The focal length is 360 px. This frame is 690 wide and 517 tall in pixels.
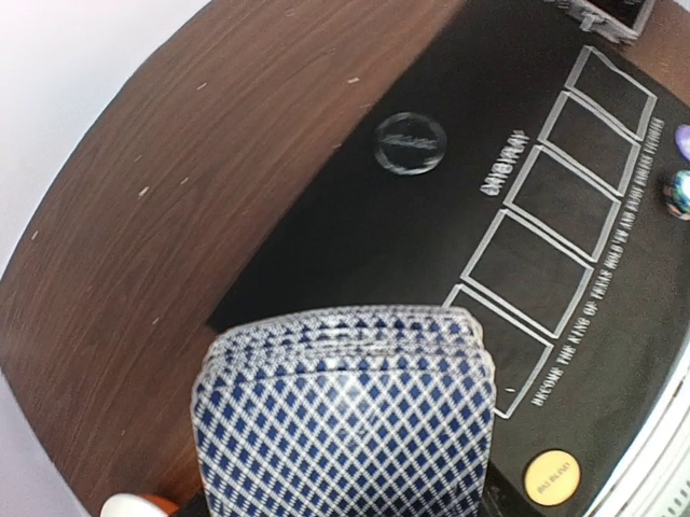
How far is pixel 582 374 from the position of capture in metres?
0.257

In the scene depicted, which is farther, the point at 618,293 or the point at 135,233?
the point at 135,233

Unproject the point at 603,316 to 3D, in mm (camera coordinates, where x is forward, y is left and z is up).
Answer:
(263, -215, -41)

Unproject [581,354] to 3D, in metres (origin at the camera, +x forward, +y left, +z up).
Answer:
(0.260, -0.191, -0.072)

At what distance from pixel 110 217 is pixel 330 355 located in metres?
0.399

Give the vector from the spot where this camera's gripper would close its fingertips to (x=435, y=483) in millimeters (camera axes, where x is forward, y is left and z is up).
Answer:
(-30, -15, 9)

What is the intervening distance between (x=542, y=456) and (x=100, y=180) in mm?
546

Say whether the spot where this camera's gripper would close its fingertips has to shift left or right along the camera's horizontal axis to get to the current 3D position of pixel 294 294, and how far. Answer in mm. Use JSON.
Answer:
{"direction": "left", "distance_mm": 51}

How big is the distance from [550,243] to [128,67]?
54.9cm

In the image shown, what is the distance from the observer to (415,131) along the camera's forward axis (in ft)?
1.017

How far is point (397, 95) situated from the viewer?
1.057ft

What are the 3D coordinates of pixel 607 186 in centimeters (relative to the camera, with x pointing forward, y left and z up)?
(28.1, -23.9, 7.8)

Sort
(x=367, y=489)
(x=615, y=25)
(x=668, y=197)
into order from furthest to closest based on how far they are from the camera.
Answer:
1. (x=615, y=25)
2. (x=668, y=197)
3. (x=367, y=489)

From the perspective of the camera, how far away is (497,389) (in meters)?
0.265

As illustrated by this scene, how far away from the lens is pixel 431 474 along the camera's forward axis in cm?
6.3

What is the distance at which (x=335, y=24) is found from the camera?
35.2cm

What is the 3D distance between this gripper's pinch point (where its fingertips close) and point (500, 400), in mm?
212

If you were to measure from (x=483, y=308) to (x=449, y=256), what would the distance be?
5.1 cm

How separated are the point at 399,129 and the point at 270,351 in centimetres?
29.1

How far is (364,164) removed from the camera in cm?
31.2

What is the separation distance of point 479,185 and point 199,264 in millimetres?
263

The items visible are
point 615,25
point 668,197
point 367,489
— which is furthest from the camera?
point 615,25

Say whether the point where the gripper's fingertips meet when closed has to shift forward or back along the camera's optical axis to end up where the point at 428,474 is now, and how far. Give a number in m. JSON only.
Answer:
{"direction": "back", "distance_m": 0.030}

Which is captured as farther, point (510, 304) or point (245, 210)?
point (245, 210)

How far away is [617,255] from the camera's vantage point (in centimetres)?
26.9

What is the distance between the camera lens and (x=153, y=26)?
0.364 meters
